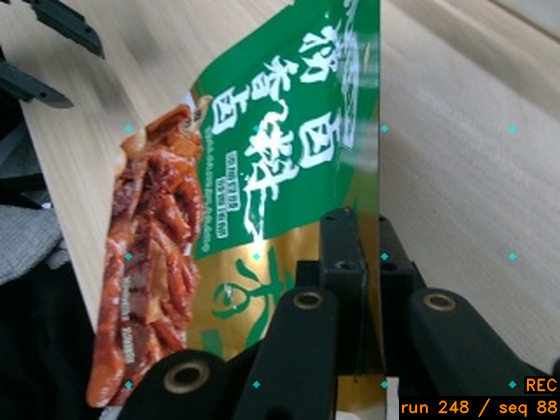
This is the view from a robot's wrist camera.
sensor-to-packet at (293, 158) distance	6.9 inches.
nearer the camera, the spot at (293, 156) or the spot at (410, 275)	The spot at (410, 275).
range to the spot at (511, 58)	6.7 inches.
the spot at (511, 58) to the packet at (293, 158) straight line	4.5 inches.
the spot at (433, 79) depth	7.2 inches.
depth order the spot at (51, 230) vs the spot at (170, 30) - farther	The spot at (51, 230).
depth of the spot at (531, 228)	5.7 inches.
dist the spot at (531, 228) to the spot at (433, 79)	3.4 inches.
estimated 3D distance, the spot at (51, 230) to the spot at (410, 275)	13.6 inches.
